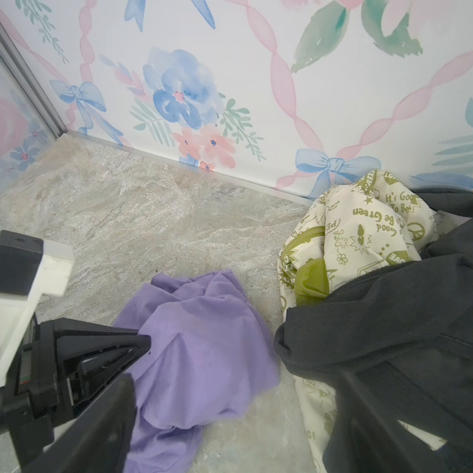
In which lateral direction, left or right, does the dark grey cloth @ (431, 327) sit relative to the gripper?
Right.
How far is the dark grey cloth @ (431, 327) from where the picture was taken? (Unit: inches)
10.8 inches.
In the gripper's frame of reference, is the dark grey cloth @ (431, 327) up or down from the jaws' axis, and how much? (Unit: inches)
Down by 4.6 inches.
